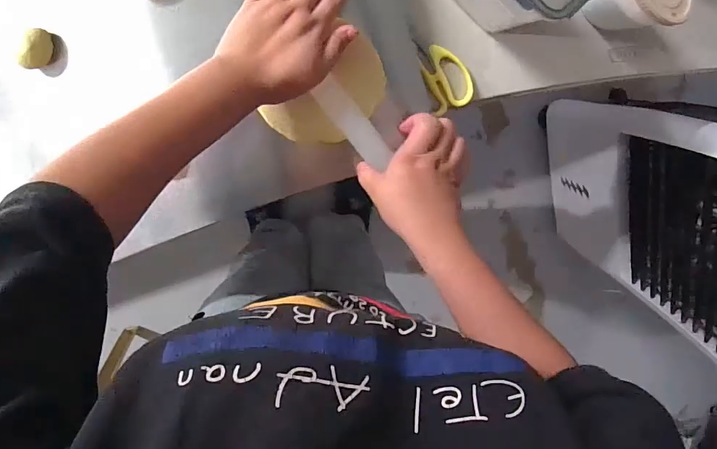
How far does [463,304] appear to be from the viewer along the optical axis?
1.184ft

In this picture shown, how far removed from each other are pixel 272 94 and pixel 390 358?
22.7 cm

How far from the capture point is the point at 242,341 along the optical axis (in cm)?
18.0

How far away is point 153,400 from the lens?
0.482ft

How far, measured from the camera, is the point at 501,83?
45.8 centimetres

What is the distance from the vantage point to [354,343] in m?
0.202

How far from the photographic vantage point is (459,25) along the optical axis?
17.32 inches

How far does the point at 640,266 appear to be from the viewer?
84.7 cm

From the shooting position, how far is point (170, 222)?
442 mm

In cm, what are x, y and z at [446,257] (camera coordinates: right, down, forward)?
(7.4, 2.7, 36.7)

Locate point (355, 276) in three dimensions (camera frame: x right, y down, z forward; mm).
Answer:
(-8, 115, 990)

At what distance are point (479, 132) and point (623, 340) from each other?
1.101 meters

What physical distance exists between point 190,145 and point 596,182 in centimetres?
97.7

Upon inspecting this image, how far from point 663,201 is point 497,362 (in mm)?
763

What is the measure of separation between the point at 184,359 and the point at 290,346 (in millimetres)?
47

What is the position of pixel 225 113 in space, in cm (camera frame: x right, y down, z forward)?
(-9.9, -8.6, 31.9)

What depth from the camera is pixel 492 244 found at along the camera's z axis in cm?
132.1
